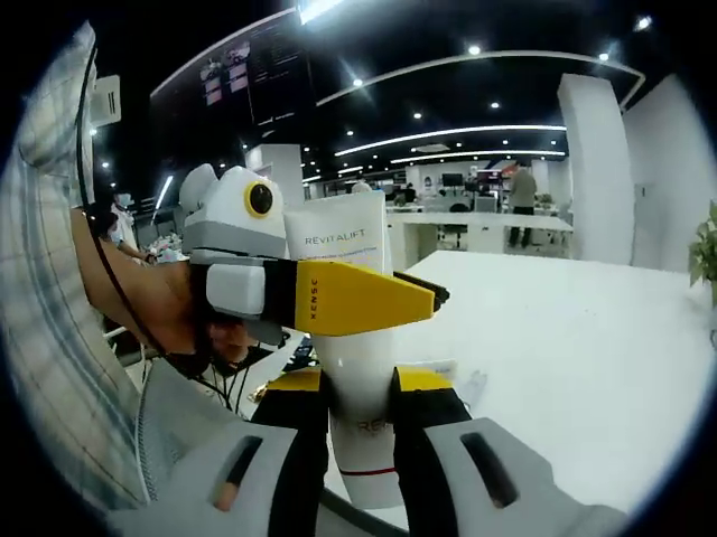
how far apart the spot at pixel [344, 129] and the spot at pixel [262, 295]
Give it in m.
5.58 metres.
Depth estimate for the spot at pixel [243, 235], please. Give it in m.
0.15 metres.
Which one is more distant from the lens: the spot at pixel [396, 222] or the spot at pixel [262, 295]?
The spot at pixel [396, 222].
